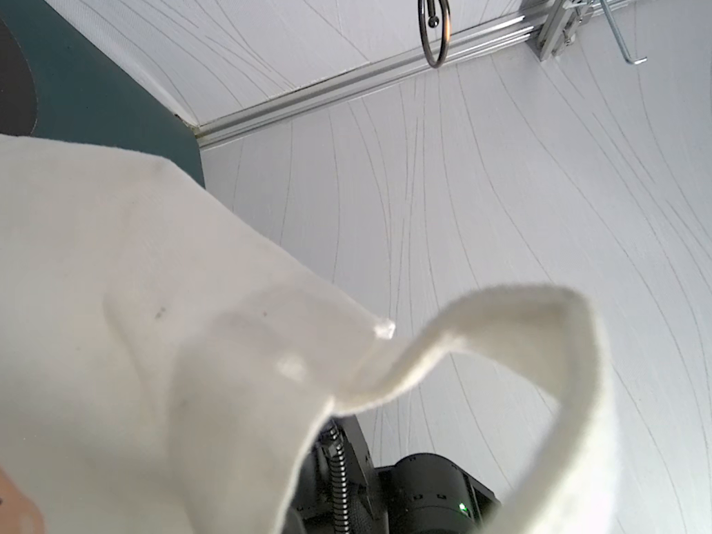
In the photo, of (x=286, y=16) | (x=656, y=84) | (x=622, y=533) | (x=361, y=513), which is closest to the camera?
(x=361, y=513)

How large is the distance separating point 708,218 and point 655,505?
1.162ft

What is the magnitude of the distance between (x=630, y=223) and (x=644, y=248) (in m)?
0.036

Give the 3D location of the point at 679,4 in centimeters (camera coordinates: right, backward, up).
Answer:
(43.6, -75.7, 34.2)

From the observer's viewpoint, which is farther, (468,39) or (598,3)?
(468,39)

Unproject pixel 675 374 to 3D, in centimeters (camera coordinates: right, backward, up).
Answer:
(39.8, -68.7, -13.1)

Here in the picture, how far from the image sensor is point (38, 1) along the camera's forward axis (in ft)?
1.289

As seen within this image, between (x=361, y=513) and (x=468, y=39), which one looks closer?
(x=361, y=513)

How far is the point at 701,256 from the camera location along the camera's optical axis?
705 mm

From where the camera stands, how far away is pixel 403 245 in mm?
749

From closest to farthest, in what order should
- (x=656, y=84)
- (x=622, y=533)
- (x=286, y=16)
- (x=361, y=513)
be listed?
(x=361, y=513)
(x=286, y=16)
(x=622, y=533)
(x=656, y=84)

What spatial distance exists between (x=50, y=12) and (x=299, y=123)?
0.436 metres

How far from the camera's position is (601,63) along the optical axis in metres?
0.758

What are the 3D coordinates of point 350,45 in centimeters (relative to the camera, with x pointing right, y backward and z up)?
(-1.5, -69.7, 30.3)

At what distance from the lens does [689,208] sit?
2.347ft

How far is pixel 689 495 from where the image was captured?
0.666 metres

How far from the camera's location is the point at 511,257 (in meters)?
0.728

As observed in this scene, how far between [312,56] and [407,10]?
140 millimetres

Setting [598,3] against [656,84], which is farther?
[656,84]

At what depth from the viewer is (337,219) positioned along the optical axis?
766 millimetres

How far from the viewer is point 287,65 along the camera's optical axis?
0.696 m

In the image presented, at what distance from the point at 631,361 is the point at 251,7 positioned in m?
0.651

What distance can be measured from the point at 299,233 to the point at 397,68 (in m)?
0.287
